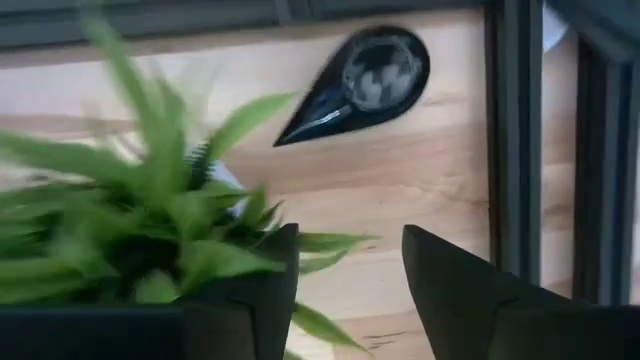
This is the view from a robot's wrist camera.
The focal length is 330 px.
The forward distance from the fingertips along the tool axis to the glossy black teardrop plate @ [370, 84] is 4 inches.
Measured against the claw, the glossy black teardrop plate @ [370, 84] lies right.
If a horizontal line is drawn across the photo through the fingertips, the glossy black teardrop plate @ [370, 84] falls above it.
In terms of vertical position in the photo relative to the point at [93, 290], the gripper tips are further up.
